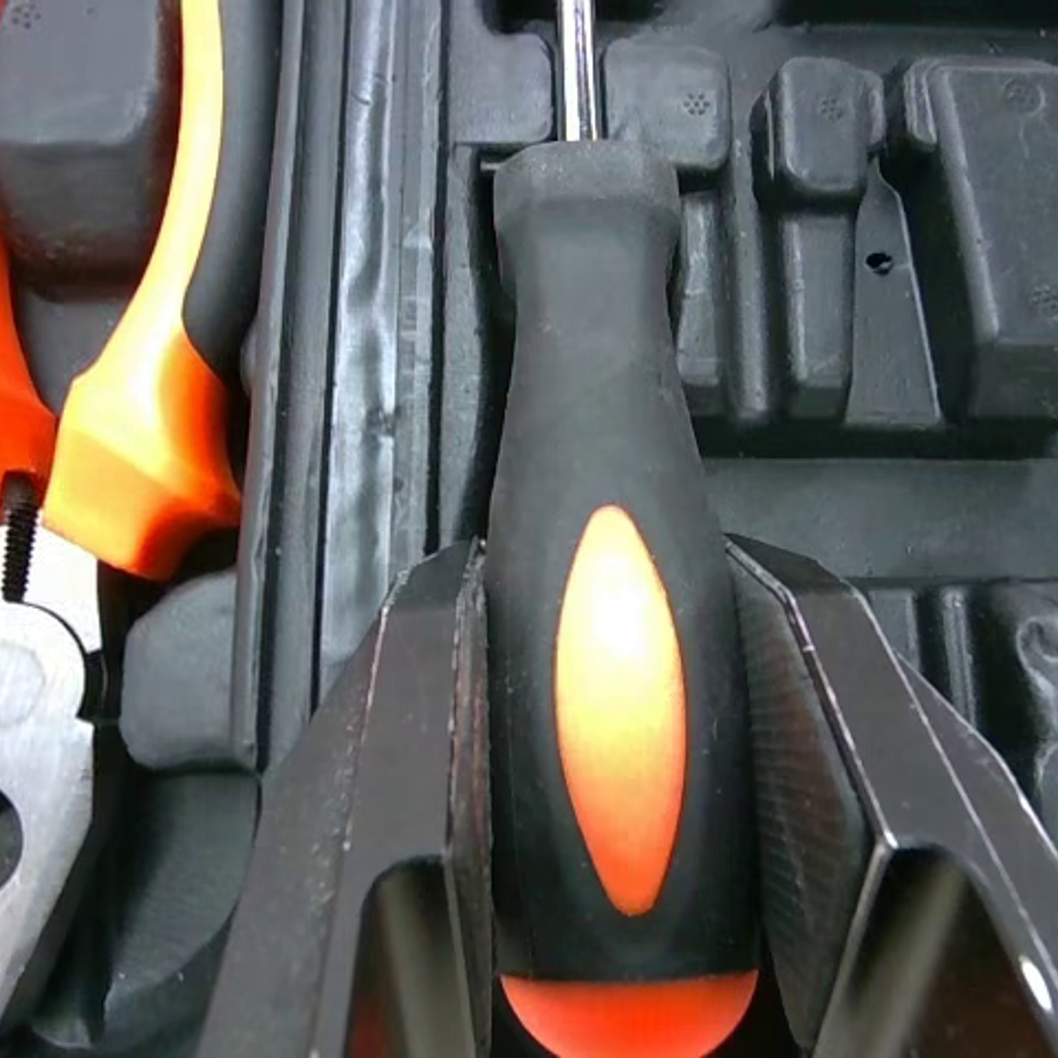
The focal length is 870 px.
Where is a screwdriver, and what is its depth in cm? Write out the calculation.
Location: (591, 355)
Endpoints: (489, 534), (716, 524)
Apparent span = √((716 - 489)² + (534 - 524)²) = 227 px
Actual span ≈ 2.2 cm
Depth = focal length · actual span / apparent span = 870 · 2.2 / 227 = 8.4 cm
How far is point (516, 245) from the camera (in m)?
0.097
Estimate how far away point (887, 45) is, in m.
0.135
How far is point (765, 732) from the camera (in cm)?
7.4
